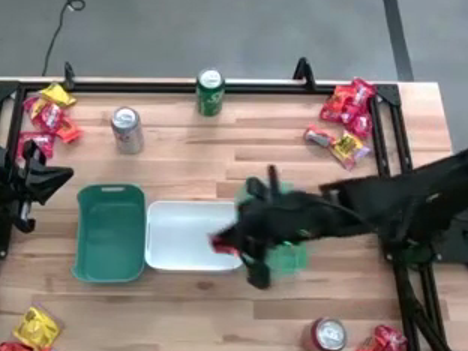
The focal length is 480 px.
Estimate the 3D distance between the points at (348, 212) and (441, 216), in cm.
27.8
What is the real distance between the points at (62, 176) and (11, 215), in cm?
10.9
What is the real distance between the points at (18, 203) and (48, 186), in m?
0.07
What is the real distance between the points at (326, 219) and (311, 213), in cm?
5.0
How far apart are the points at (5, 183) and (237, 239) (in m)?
0.40
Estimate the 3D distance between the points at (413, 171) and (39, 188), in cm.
60.2
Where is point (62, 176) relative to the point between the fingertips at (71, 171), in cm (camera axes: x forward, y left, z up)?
-0.7, 1.4, -0.8
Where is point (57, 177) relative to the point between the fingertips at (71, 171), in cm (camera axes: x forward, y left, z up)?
-0.8, 2.1, -1.0
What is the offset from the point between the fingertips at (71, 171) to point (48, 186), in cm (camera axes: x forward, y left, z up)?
0.2, 4.0, -2.6
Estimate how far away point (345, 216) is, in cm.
69.7
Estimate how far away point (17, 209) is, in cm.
76.8
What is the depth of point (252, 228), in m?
0.70
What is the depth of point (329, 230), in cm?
71.5
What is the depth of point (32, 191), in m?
0.81
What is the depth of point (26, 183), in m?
0.81
